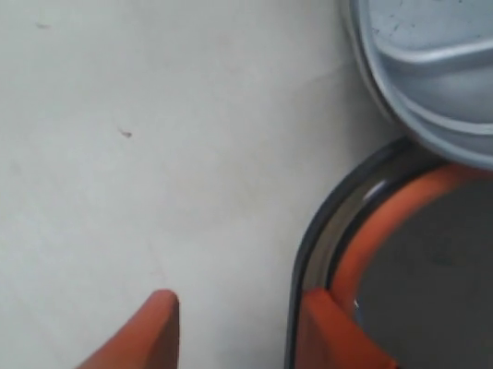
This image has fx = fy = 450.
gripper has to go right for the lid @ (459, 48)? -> yes
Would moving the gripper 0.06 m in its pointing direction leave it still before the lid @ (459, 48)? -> no
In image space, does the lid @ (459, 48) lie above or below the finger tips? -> above
